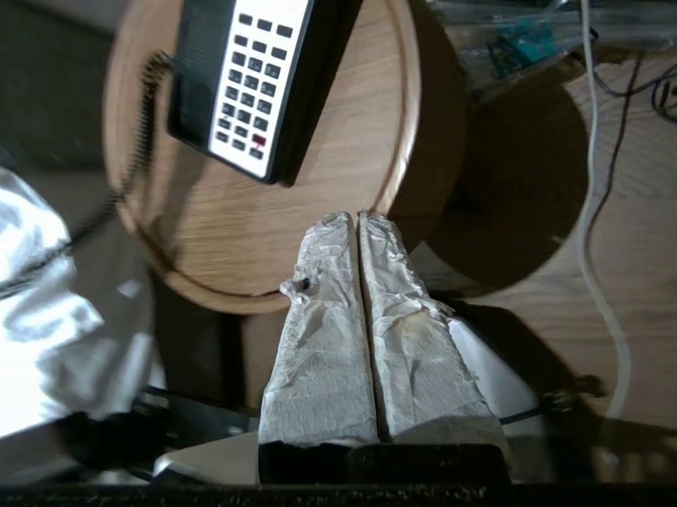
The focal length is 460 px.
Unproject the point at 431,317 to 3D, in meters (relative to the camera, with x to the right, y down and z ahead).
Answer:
(0.019, 0.013, 0.093)

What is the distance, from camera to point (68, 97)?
76.7 cm

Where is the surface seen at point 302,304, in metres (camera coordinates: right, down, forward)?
(-0.008, 0.011, 0.094)

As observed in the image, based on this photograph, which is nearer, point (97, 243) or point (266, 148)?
point (266, 148)

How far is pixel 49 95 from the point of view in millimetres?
740

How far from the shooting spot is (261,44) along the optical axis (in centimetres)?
36.7

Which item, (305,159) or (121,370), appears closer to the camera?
(305,159)

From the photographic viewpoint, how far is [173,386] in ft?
3.240

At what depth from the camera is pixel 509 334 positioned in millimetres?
931

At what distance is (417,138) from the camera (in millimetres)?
361

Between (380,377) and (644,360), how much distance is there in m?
0.917

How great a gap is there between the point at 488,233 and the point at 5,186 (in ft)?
2.874

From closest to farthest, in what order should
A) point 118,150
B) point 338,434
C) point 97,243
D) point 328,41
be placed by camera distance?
1. point 338,434
2. point 328,41
3. point 118,150
4. point 97,243

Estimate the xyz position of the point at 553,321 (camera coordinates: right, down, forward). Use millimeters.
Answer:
(411, 131, 890)

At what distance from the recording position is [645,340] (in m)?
0.814

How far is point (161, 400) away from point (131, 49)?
534 mm

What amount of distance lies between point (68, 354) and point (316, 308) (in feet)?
2.808

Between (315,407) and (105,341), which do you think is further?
(105,341)

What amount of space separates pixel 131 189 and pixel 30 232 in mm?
326

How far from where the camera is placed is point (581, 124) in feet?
2.844

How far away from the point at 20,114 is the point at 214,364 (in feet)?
2.186

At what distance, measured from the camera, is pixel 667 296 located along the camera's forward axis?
79.5cm

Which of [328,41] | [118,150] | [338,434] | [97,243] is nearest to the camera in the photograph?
[338,434]
